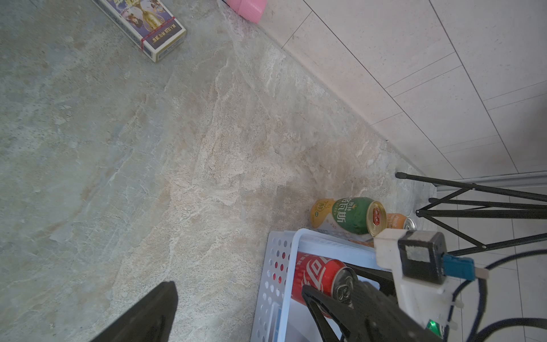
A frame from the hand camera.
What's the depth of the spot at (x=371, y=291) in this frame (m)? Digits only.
0.082
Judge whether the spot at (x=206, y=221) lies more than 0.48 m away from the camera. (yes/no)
No.
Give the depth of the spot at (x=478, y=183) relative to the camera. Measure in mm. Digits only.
653
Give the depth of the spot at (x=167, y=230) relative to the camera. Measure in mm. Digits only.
236
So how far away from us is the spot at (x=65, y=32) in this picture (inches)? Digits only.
8.1
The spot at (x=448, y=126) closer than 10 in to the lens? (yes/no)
No.
